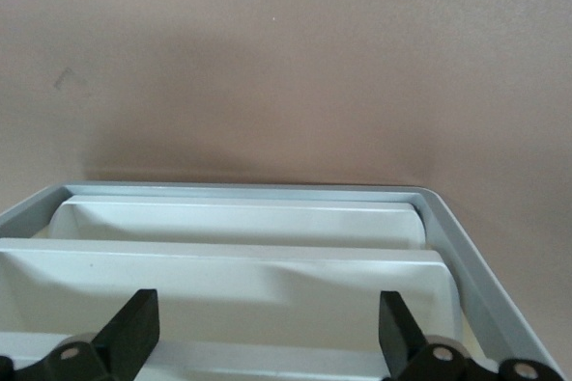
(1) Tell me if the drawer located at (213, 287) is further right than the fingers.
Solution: No
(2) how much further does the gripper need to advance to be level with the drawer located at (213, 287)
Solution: ~0.038 metres
